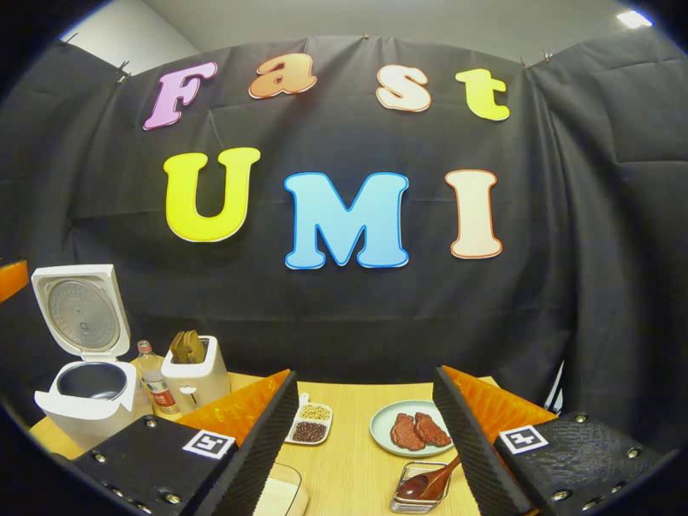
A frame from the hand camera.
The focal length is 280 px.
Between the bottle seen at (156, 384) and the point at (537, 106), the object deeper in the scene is the point at (537, 106).
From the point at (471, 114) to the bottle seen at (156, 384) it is 1.25 m.
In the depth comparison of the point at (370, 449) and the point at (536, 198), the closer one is the point at (370, 449).
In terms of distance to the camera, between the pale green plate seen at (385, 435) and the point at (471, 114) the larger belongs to the point at (471, 114).
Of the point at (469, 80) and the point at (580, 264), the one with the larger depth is the point at (469, 80).
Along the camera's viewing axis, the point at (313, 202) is 0.77 m out.
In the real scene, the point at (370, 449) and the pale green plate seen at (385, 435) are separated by 0.05 m, point to point.
